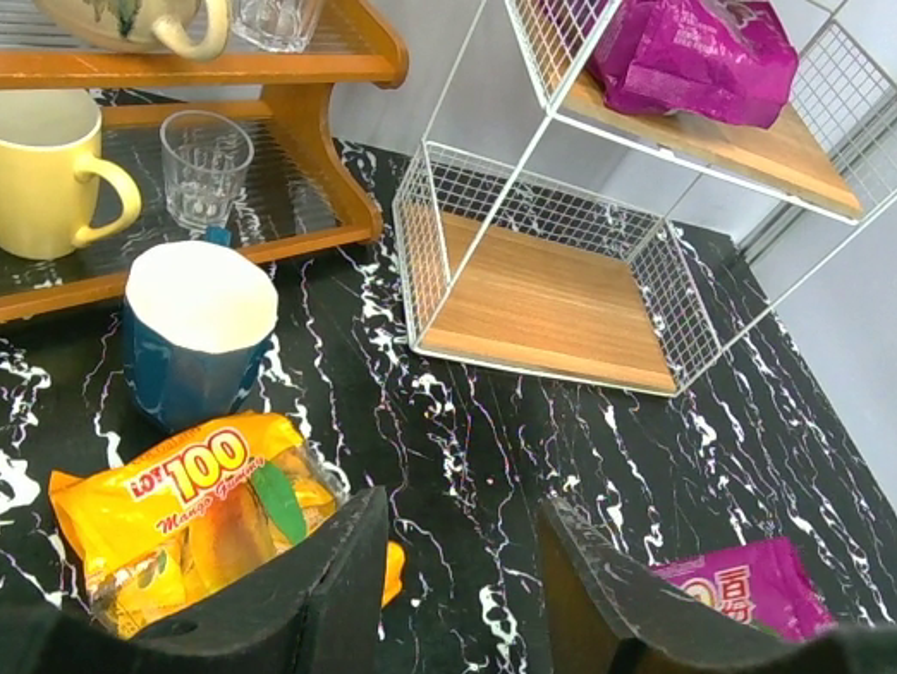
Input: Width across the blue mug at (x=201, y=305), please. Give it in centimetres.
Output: 8.0
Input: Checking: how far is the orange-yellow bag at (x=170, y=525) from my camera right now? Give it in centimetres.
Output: 36.7
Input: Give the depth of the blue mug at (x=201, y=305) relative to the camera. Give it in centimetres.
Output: 37.7
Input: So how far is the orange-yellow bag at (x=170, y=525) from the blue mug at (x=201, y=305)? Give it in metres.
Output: 0.124
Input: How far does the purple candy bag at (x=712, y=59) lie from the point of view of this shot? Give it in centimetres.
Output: 40.6
